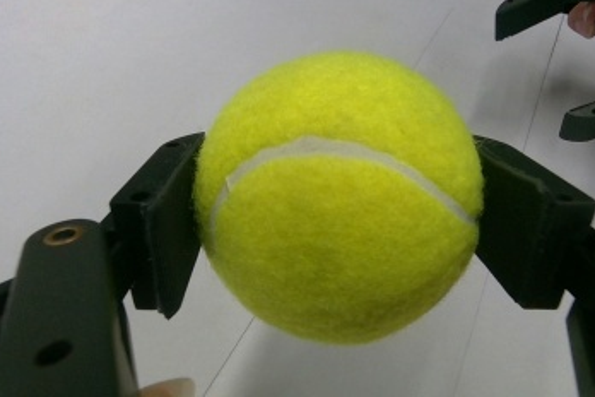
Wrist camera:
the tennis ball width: 2 inches
